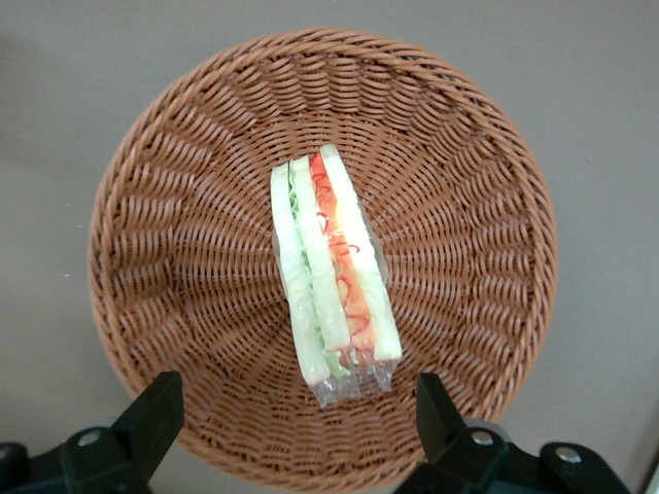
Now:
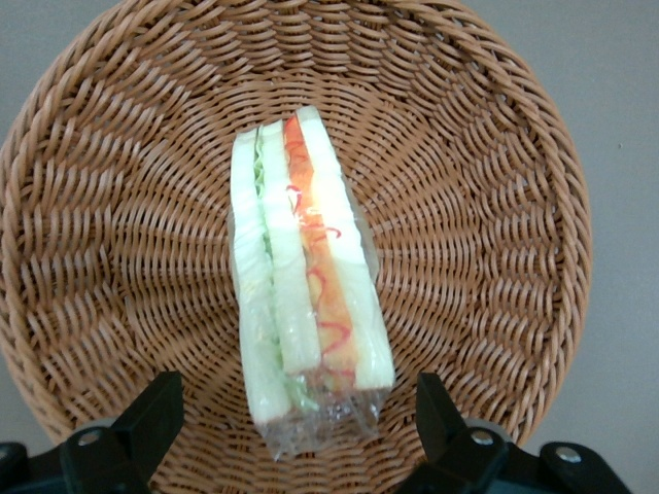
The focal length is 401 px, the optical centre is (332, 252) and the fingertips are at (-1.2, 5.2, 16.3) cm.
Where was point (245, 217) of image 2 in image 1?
[287, 238]
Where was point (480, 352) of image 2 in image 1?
[473, 335]
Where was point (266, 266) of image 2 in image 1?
[306, 275]
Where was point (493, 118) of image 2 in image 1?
[476, 149]
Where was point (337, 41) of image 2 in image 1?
[349, 90]
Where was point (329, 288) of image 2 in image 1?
[353, 291]
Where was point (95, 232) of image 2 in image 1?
[161, 248]
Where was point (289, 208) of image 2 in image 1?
[320, 230]
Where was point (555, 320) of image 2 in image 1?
[529, 308]
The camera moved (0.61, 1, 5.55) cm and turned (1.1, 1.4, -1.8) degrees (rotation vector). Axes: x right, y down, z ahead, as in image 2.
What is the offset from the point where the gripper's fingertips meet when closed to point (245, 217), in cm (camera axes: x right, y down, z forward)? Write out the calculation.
Match in image 1: (287, 238)
Lens distortion: small
Corrected for the turn = (287, 238) rotated by (-1.1, -1.4, 1.8) degrees = (277, 244)
Shift in x = 277 - 245 = 32 px
Pixels from centre = 277 - 332 = -55 px
Depth = (focal length * move right - pixels from centre * move ahead) / shift = (401 * 0.61 - (-55) * 5.55) / 32 = (244.61 - (-305.25)) / 32 = 549.86 / 32 = 17.2 cm
Right of the camera = (x - centre x) * depth / focal length = (245 - 332) * 17.2 / 401 = -3.7 cm
Down from the camera = (y - centre y) * depth / focal length = (217 - 252) * 17.2 / 401 = -1.5 cm
From the fingertips = (right, down, depth) - fingertips = (-3.7, -1.5, 17.2) - (-1.2, 5.2, 16.3) = (-2.5, -6.7, 0.9) cm
Would the fingertips close on that exact spot? no
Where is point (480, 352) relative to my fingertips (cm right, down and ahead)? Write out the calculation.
Match in image 1: (473, 335)
Lens distortion: small
Corrected for the turn = (473, 335) rotated by (-1.1, -1.4, 1.8) degrees = (460, 347)
Shift in x = 460 - 480 = -20 px
Pixels from centre = 460 - 332 = 128 px
Depth = (focal length * move right - pixels from centre * move ahead) / shift = (401 * 0.61 - 128 * 5.55) / (-20) = (244.61 - 710.4) / (-20) = -465.79 / (-20) = 23.3 cm
Right of the camera = (x - centre x) * depth / focal length = (480 - 332) * 23.3 / 401 = 8.6 cm
Down from the camera = (y - centre y) * depth / focal length = (352 - 252) * 23.3 / 401 = 5.8 cm
From the fingertips = (right, down, depth) - fingertips = (8.6, 5.8, 23.3) - (-1.2, 5.2, 16.3) = (9.8, 0.6, 7.0) cm
Would the fingertips close on that exact spot? no
